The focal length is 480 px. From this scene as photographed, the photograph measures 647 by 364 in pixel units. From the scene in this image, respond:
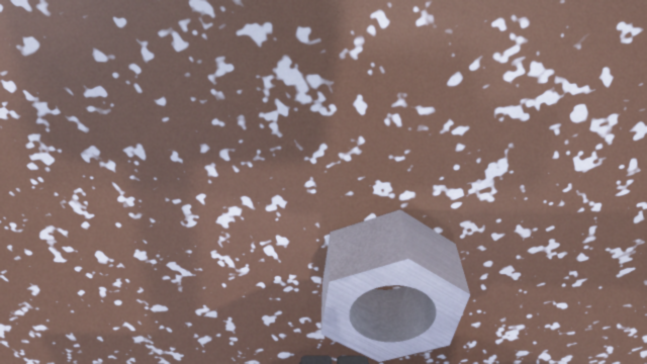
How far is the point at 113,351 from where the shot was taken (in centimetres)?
18.4

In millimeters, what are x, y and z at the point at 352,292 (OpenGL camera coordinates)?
(8, -30, -132)

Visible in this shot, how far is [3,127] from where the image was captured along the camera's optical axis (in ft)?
0.420

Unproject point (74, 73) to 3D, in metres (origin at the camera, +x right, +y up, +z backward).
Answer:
(-0.061, 0.027, -0.119)

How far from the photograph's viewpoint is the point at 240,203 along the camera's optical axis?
14.1cm

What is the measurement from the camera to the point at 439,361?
0.599ft

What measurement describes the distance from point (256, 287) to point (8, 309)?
9.0 centimetres

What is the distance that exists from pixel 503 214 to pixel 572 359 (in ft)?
0.260

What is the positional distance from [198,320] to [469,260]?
0.313 feet

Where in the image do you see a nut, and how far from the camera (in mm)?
(397, 309), 153 mm

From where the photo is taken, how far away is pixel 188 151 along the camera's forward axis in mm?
131

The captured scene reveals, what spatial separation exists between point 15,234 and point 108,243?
1.12 inches

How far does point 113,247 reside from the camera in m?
0.152

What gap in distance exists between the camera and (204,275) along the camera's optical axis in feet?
0.520

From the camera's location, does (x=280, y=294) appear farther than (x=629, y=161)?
Yes

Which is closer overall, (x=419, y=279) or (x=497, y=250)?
(x=419, y=279)

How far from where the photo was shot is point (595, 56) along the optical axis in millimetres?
113

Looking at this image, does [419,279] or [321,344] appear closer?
[419,279]
